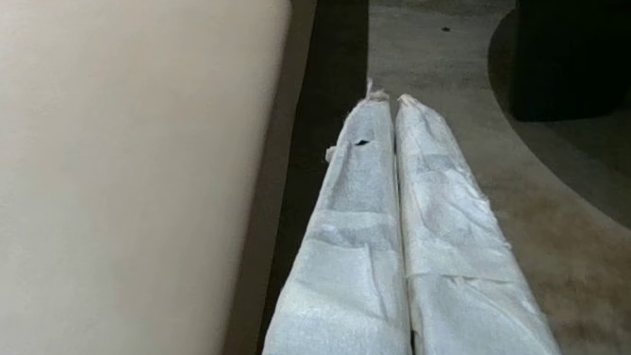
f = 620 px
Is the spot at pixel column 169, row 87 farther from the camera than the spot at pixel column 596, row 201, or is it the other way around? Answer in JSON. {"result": "spot at pixel column 596, row 201"}
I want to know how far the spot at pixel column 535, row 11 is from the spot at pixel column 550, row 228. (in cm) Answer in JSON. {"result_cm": 37.5}
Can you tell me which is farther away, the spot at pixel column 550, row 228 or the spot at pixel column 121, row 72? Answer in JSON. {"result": "spot at pixel column 550, row 228"}
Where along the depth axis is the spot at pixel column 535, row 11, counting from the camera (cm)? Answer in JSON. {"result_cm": 103.9}
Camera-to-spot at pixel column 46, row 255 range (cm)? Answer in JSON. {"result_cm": 41.8}
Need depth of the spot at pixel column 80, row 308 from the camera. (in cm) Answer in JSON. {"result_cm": 39.1}
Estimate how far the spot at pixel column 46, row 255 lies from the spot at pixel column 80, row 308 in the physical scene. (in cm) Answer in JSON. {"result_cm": 5.2}
